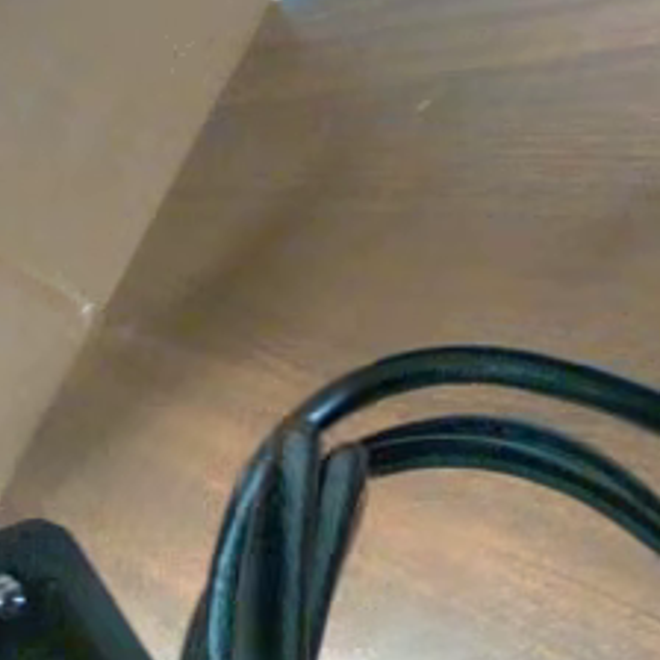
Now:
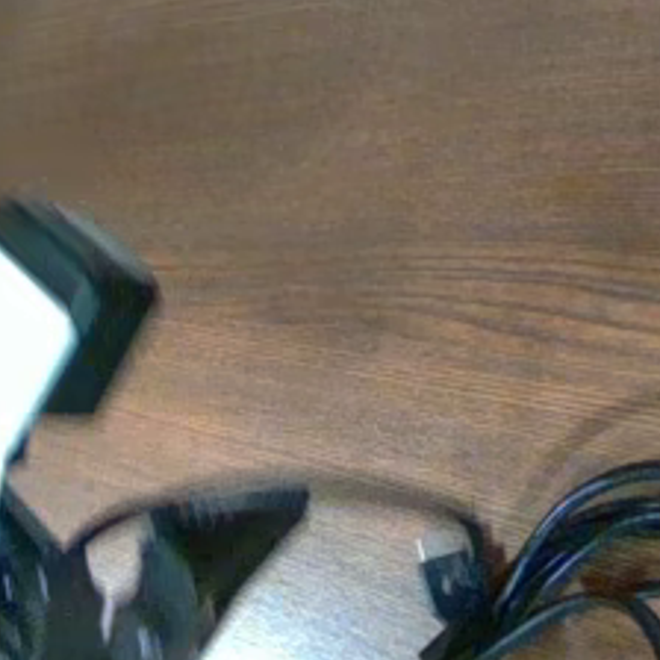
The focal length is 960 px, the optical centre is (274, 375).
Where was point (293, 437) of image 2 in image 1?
[579, 565]
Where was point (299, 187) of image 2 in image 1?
[622, 339]
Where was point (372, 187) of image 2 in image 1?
out of view
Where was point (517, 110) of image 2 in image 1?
out of view
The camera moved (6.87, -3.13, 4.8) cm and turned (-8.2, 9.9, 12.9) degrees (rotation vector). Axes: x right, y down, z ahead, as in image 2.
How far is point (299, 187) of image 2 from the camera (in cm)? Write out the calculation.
Match in image 1: (622, 339)
Lens distortion: small
Corrected for the turn = (622, 339) rotated by (8.2, -9.9, -12.9) degrees = (419, 148)
Shift in x = 419 - 299 = 120 px
Pixels from centre = 419 - 274 = 145 px
Depth = (focal length * move right - pixels from centre * move ahead) / shift = (960 * 6.87 - 145 * 4.8) / 120 = (6595.2 - 696) / 120 = 5899.2 / 120 = 49.2 cm
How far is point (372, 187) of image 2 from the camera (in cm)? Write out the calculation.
Match in image 1: out of view, so can't triangulate
Estimated depth ≈ 45.4 cm
